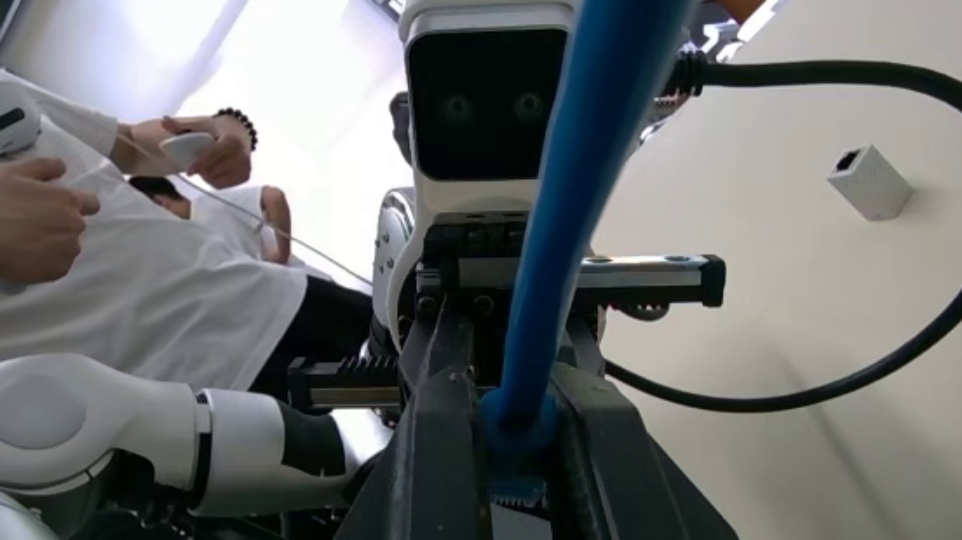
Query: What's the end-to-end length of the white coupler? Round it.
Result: 0.04 m
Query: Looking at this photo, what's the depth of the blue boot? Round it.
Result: 0.08 m
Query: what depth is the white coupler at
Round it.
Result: 0.34 m
